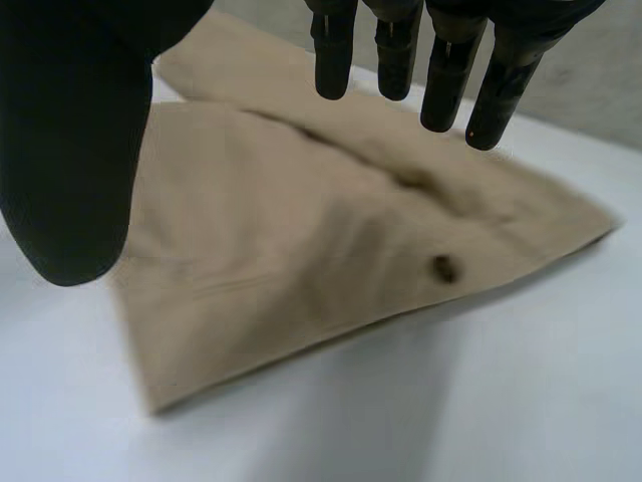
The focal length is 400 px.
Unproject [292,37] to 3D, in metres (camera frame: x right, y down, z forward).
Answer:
(-0.052, -0.415, 0.817)

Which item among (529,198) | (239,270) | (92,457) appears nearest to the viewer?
(92,457)

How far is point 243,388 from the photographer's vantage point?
303 millimetres

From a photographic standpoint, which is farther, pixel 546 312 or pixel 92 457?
pixel 546 312

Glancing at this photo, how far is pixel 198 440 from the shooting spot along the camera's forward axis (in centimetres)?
27.7

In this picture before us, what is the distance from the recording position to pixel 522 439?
291 millimetres

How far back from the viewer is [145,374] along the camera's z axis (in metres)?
0.300

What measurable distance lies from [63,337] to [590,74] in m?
0.746

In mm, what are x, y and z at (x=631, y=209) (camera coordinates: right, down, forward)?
(396, -36, 494)

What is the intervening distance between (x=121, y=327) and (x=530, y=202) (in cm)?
45.5

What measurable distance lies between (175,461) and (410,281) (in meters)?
0.242

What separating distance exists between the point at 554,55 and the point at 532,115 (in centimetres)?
9.3

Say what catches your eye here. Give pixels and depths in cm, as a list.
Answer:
- little button [442, 268]: 39.0 cm

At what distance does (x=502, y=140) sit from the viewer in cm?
58.4

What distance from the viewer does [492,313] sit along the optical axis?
0.360 m

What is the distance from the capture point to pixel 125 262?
36.4cm

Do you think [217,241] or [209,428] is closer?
[209,428]

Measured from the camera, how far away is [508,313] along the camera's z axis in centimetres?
36.2
